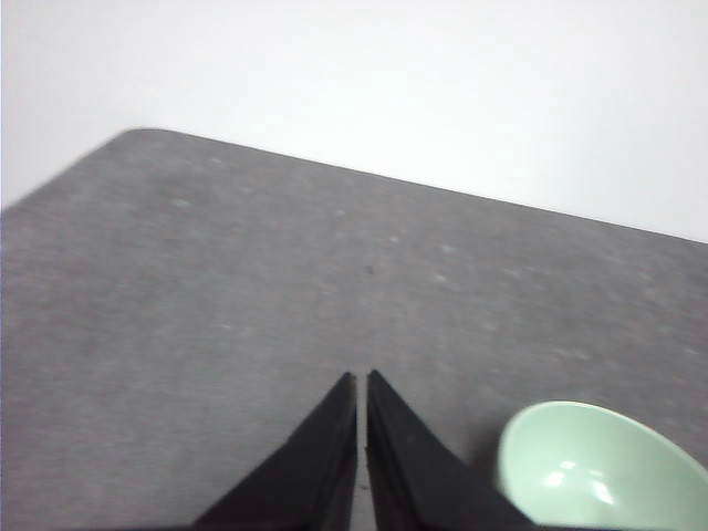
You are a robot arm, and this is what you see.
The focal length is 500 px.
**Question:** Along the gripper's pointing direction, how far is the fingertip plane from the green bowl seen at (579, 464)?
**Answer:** 14.9 centimetres forward.

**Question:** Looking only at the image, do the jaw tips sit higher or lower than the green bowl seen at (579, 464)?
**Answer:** The jaw tips are higher in the image.

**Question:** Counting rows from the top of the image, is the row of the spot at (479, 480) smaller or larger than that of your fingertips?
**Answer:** The row number is larger for the spot at (479, 480).

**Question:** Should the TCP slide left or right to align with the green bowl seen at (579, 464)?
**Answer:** Right, that's it.

